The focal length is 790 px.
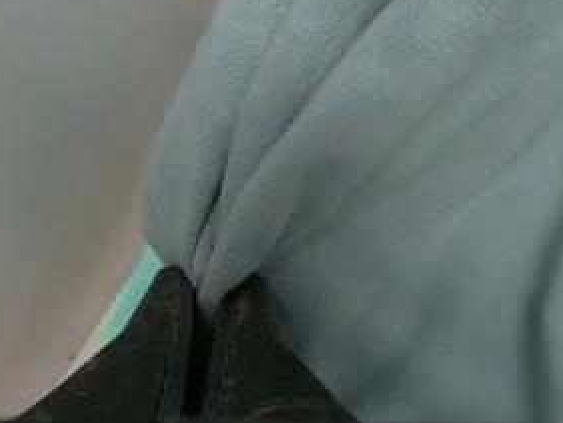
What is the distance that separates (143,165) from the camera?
0.287 m

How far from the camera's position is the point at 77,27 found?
0.681ft

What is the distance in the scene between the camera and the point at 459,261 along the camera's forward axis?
0.162 m

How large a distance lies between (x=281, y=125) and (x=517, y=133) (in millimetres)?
58

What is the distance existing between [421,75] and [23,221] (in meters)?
0.150

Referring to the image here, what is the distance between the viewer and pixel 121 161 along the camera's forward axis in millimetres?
271

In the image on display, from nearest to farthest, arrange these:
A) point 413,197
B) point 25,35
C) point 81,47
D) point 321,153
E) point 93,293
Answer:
point 321,153
point 413,197
point 25,35
point 81,47
point 93,293

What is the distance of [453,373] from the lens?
16.2cm

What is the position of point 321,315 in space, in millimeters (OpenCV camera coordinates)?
(7, 20, 149)

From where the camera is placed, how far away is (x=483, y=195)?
0.536 ft

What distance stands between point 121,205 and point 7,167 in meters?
0.076

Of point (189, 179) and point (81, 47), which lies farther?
point (81, 47)

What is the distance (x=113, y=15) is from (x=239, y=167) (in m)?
0.111

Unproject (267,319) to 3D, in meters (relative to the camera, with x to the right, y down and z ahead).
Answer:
(-0.002, 0.016, 0.116)

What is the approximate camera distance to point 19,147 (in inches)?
8.48

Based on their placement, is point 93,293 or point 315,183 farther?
point 93,293

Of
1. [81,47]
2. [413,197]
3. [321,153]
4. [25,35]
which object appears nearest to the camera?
[321,153]

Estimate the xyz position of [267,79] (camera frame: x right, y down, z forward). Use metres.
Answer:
(-0.002, -0.022, 0.128)

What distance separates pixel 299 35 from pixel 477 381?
0.266 feet

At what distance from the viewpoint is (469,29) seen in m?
0.135

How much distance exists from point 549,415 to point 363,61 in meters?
0.086

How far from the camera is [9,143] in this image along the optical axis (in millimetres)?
211

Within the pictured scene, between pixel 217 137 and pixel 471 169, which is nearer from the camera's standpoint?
pixel 217 137
